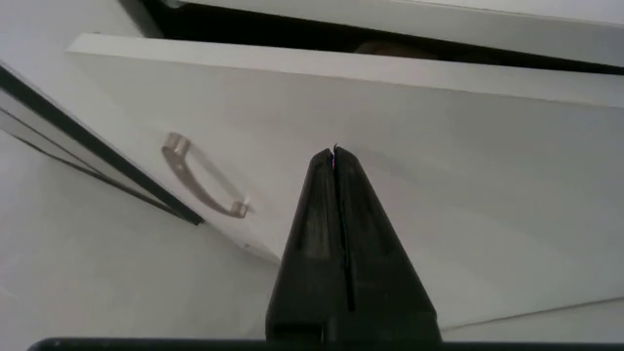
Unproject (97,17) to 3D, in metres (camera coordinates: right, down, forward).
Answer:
(-0.118, -0.087, 0.179)

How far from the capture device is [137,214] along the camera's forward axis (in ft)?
3.698

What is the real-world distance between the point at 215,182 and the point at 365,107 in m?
0.146

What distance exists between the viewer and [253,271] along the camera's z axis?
0.962 m

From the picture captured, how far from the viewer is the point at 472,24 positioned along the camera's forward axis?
0.286ft

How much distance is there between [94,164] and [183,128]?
840 mm

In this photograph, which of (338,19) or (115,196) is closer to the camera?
(338,19)

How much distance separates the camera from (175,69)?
0.420ft

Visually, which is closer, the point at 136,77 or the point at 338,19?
the point at 338,19

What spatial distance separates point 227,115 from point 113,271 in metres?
1.140

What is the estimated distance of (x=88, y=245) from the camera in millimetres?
1110

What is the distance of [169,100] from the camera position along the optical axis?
152 millimetres

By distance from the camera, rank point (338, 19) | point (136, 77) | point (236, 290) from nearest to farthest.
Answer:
point (338, 19) < point (136, 77) < point (236, 290)

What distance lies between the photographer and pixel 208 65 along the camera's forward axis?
0.120m

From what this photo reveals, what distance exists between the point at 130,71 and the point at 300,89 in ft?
0.264

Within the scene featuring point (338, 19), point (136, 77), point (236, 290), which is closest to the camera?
point (338, 19)

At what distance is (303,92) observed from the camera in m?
0.116

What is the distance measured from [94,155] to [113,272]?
530 millimetres

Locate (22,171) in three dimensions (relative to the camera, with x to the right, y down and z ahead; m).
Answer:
(-1.178, -0.007, 1.322)

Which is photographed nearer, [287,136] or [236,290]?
[287,136]

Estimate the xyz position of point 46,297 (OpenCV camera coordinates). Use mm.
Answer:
(-864, 413, 1054)

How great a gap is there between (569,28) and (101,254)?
4.274 ft

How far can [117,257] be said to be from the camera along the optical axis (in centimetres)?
106.8
